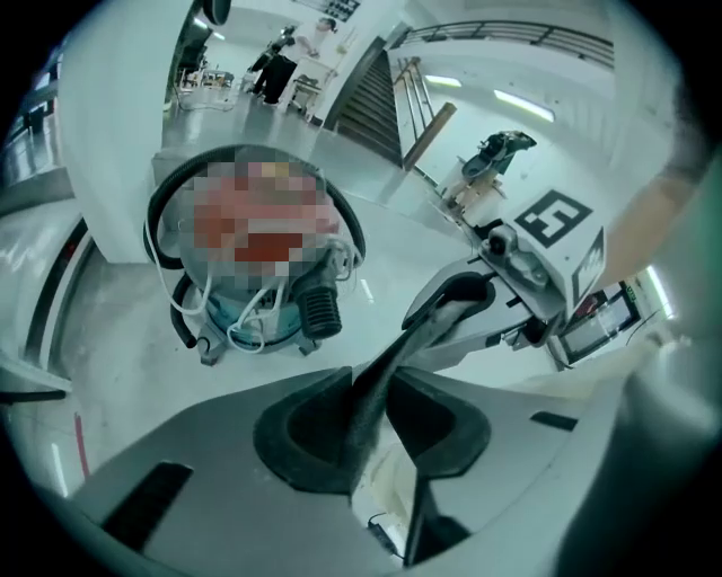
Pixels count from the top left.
- How far is pixel (337, 198) from me, looking through this camera? Use a full sentence.
- The z-distance from the camera to pixel (337, 198) is 0.40 m.
- Tell me the distance from the viewpoint to pixel (337, 197). Use a full sentence.
- Measured from the camera, pixel (337, 197) is 0.40 m away.
- What's the depth of pixel (363, 127) in this frame? Use a full sentence.
- The range from the camera to pixel (363, 127) is 1.92 m.
- For the log: distance between pixel (337, 197) and pixel (439, 142)? Use a full sentence.
- As the crow flies, pixel (337, 197) to pixel (439, 142) is 4.38 m.
- Could you tell me how far apart pixel (402, 162) and pixel (432, 154) really are? Use a full sentence.
- Taking depth into account, pixel (402, 162) and pixel (432, 154) are 1.64 m apart.
- Find the distance between pixel (402, 162) and the camera. Use a full sentence.
- Along the camera's viewing axis, pixel (402, 162) is 2.39 m out.
